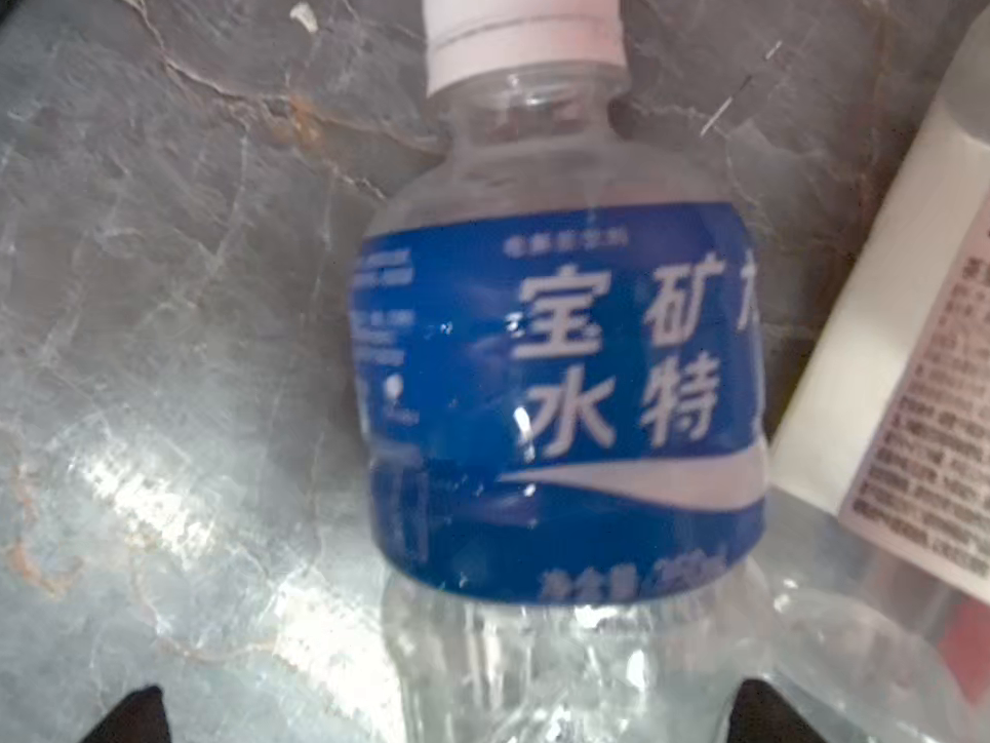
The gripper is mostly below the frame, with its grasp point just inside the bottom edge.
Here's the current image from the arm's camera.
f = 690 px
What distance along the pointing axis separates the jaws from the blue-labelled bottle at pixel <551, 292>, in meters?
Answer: 0.020 meters.
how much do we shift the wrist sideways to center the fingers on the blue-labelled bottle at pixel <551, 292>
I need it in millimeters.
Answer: 14 millimeters right.
